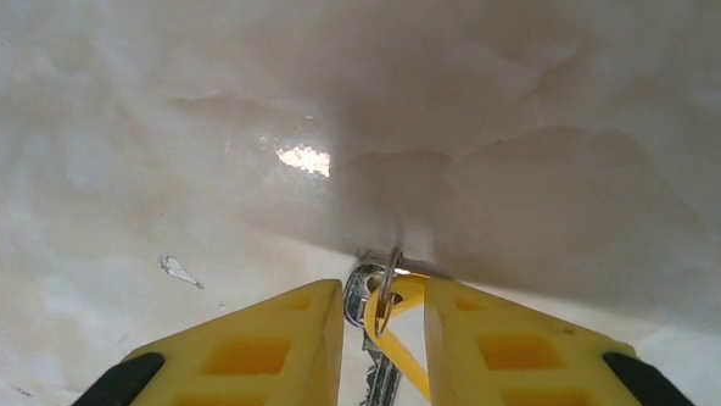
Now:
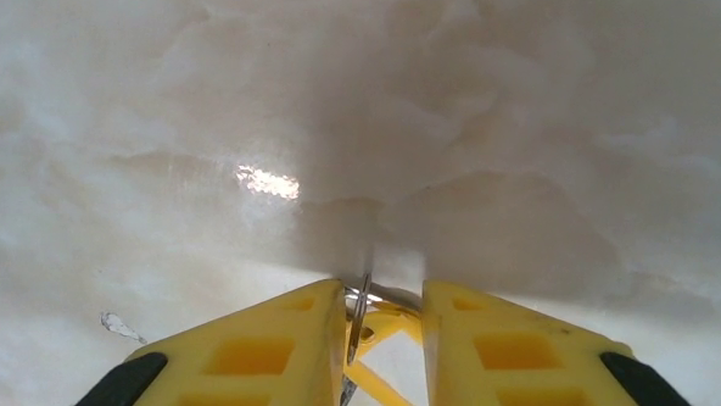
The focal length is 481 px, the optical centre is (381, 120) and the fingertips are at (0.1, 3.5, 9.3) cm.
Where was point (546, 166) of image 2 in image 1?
[630, 123]
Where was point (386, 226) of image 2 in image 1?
[451, 181]
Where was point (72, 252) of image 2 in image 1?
[135, 194]
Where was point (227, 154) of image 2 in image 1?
[291, 99]
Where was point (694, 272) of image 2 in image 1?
out of view
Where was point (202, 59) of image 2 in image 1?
out of view
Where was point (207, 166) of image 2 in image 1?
[271, 111]
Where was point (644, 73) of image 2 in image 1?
out of view
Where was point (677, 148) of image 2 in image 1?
out of view
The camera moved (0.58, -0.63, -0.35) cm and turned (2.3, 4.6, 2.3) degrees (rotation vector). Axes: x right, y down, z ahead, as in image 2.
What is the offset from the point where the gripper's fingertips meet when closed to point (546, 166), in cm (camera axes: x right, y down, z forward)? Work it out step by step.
Match in image 1: (630, 123)
Lens distortion: small
With the camera's turn undone = (630, 123) rotated by (-2.3, -4.6, -2.3) degrees = (583, 133)
Parallax in x = 583 − 546 = 37 px
Pixels from centre = 583 − 381 = 202 px
Depth = (focal length × move right − pixels from centre × move ahead) / parallax = (481 × 0.58 − 202 × (-0.35)) / 37 = (278.98 − (-70.7)) / 37 = 349.68 / 37 = 9.5 cm
Right of the camera = (x − centre x) × depth / focal length = (546 − 381) × 9.5 / 481 = 3.3 cm
Down from the camera = (y − centre y) × depth / focal length = (166 − 120) × 9.5 / 481 = 0.9 cm
From the fingertips = (right, down, depth) − fingertips = (3.3, 0.9, 9.5) − (0.1, 3.5, 9.3) = (3.2, -2.6, 0.2) cm
Would closing now pinch that exact spot? no
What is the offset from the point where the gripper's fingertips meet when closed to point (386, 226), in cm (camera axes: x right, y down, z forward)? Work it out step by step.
Match in image 1: (451, 181)
Lens distortion: small
With the camera's turn undone = (451, 181) rotated by (-2.3, -4.6, -2.3) degrees = (415, 198)
Parallax in x = 415 − 386 = 29 px
Pixels from centre = 415 − 381 = 34 px
Depth = (focal length × move right − pixels from centre × move ahead) / parallax = (481 × 0.58 − 34 × (-0.35)) / 29 = (278.98 − (-11.9)) / 29 = 290.88 / 29 = 10.0 cm
Right of the camera = (x − centre x) × depth / focal length = (386 − 381) × 10.0 / 481 = 0.1 cm
Down from the camera = (y − centre y) × depth / focal length = (226 − 120) × 10.0 / 481 = 2.2 cm
From the fingertips = (right, down, depth) − fingertips = (0.1, 2.2, 10.0) − (0.1, 3.5, 9.3) = (0.0, -1.3, 0.7) cm
Would closing now pinch that exact spot? maybe
